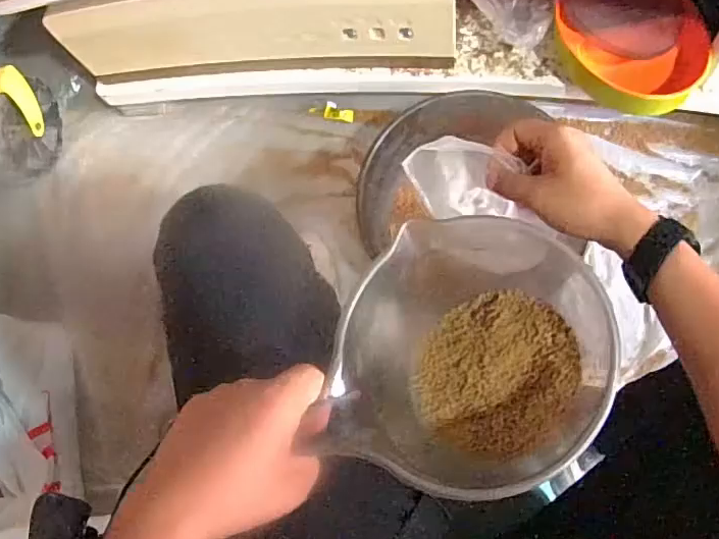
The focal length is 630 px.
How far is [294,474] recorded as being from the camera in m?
0.333

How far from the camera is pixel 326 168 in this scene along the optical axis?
3.273 feet

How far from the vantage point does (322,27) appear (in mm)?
840

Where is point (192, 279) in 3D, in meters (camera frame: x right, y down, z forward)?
(-0.130, 0.008, 0.476)

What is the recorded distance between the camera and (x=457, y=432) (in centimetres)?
41.9

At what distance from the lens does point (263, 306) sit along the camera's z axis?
1.556 feet

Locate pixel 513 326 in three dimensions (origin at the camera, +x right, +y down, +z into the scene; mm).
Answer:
(106, 37, 417)

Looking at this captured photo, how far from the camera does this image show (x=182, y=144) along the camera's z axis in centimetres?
108.8

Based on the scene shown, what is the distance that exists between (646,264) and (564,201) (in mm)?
72

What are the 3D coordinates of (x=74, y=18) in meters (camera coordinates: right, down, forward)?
(-0.412, -0.388, 0.813)

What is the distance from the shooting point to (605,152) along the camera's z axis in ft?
3.170

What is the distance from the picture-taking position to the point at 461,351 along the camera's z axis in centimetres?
43.4

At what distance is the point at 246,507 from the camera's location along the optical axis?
312 millimetres
